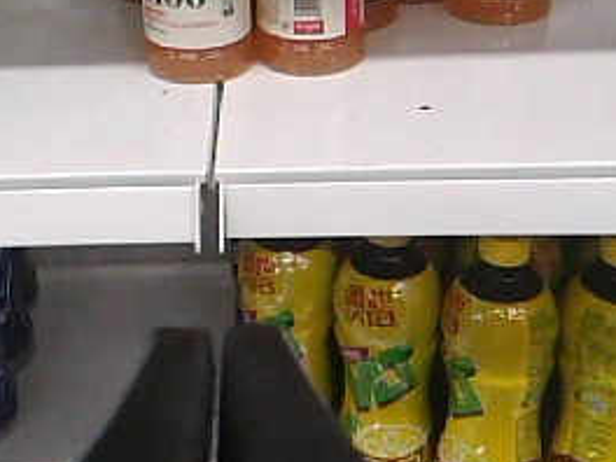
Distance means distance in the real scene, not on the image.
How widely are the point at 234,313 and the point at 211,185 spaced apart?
1.352 ft

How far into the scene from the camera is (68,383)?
2.949ft

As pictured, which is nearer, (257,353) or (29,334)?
(257,353)

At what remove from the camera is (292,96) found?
0.642 m

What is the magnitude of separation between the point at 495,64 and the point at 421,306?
15.6 centimetres

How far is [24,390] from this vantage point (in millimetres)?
891

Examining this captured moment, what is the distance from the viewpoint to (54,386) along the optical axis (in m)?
0.896

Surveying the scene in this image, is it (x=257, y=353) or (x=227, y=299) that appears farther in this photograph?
(x=227, y=299)

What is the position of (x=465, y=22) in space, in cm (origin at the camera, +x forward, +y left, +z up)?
(72.6, -9.9, 13.1)

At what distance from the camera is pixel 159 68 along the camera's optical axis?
0.662 metres

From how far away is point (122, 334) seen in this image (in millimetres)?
950

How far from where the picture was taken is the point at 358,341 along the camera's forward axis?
0.737 metres

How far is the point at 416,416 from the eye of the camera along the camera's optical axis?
2.526 feet

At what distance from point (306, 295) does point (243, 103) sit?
0.541 ft

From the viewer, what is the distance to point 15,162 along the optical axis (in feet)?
1.912

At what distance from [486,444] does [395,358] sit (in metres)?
0.075

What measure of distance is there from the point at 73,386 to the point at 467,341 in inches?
13.31

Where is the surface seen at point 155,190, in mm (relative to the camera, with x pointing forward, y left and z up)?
(565, 75, 20)

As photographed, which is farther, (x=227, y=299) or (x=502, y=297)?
(x=227, y=299)

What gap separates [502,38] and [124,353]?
0.409 meters

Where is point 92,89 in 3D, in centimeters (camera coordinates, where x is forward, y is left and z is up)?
(65.2, 12.4, 8.1)

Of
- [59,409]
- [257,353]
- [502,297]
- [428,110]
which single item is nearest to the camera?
[257,353]

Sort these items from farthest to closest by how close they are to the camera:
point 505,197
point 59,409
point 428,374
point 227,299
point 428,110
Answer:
point 227,299 > point 59,409 > point 428,374 > point 428,110 > point 505,197
